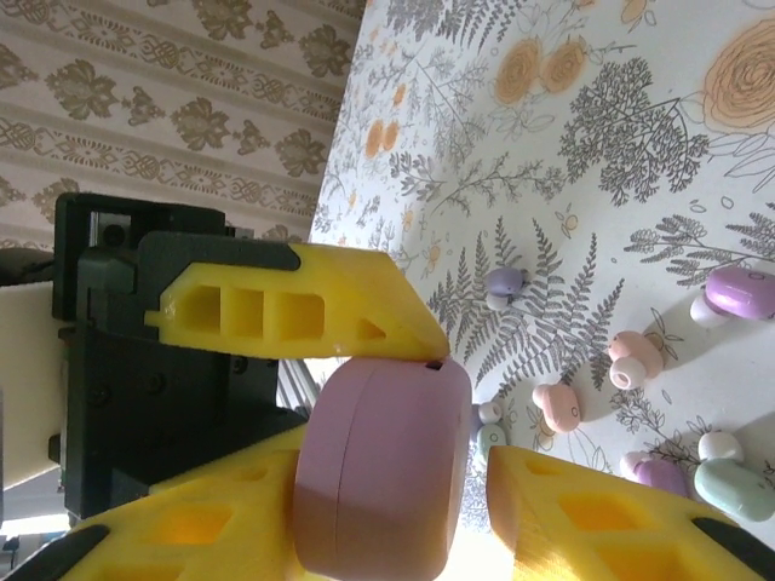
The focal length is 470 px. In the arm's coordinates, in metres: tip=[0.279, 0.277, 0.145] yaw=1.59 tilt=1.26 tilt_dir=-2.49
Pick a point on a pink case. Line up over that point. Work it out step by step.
Pink case: at (382, 460)
Spot straight below the gripper: (738, 476)
Gap right in the image: about 0.014 m (as if seen from straight overhead; perspective puts the point's pixel left of the landing spot)
Gap up in the image: about 0.001 m
Image right, in the arm's axes = (cos(yaw), sin(yaw)) = (cos(1.59), sin(1.59)) = (-0.019, 1.000)
Image up, in the arm's axes = (-sin(yaw), cos(yaw)) = (-1.000, -0.019)
Move = gap right * image right + gap up * image up = 0.014 * (-0.019, 1.000) + 0.001 * (-1.000, -0.019) = (-0.001, 0.014) m
New position = tip + move = (0.279, 0.277) + (-0.001, 0.014) = (0.278, 0.291) m
Distance to move = sqrt((-0.001)^2 + 0.014^2) = 0.014 m
Lined up before moving (within 0.02 m)? 0.014 < 0.02, so yes
